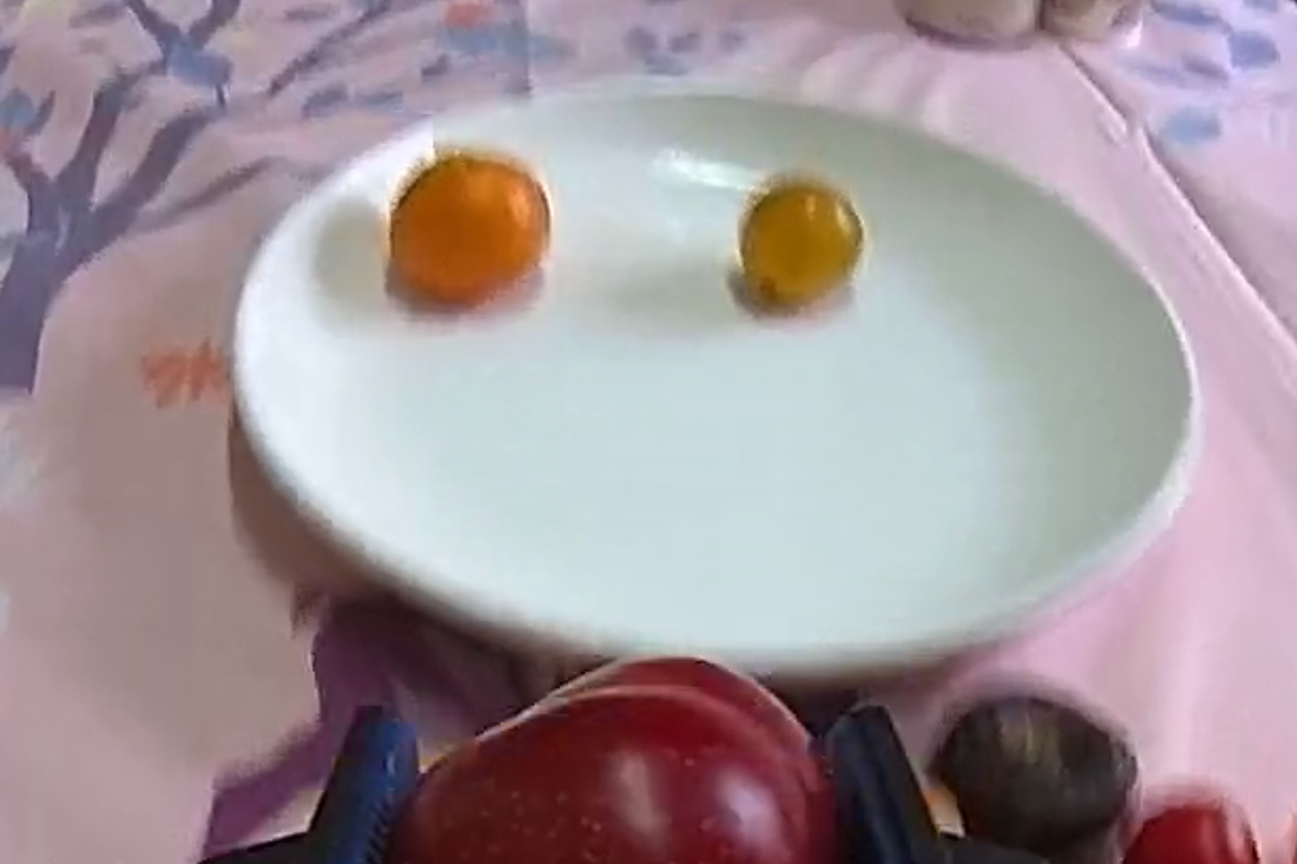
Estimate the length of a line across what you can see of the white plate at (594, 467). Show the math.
Physical span ≈ 24.7 cm
Edges: (234, 337), (1196, 421)
Span in the image = √((1196 - 234)² + (421 - 337)²) = 966 px
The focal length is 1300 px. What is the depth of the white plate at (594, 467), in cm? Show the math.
Depth = focal length × physical span / span in the image = 1300 × 24.7 / 966 = 33.2 cm
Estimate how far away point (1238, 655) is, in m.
0.292
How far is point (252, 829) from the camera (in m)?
0.250
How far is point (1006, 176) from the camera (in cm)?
40.4
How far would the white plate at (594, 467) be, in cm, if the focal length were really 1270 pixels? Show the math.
Depth = focal length × physical span / span in the image = 1270 × 24.7 / 966 = 32.5 cm
